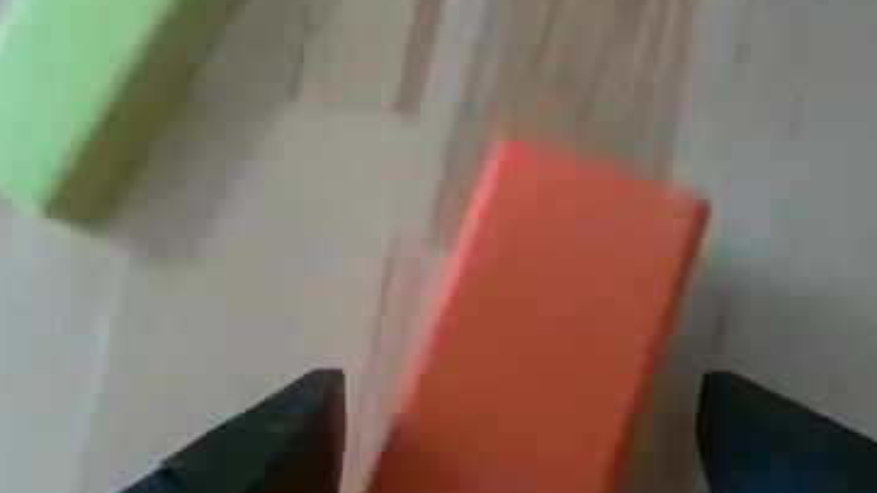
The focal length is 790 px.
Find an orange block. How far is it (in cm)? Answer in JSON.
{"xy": [504, 450], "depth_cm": 9.2}
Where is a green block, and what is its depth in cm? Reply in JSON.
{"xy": [74, 86], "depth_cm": 13.0}
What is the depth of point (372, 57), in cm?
13.8
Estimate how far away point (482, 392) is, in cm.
9.4
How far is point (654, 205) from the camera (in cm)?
9.5
